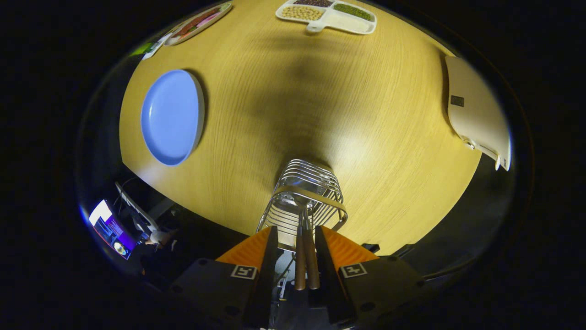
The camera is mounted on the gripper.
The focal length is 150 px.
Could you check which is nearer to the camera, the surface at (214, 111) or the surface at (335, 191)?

That's the surface at (335, 191).

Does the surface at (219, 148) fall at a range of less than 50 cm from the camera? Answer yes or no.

yes

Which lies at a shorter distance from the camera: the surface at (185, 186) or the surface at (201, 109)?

The surface at (201, 109), by the look of it.

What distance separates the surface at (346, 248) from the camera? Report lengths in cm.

Roughly 9.6 cm.

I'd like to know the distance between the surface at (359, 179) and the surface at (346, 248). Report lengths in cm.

About 14.0 cm apart.

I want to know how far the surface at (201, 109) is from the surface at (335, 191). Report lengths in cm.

roughly 22.1 cm

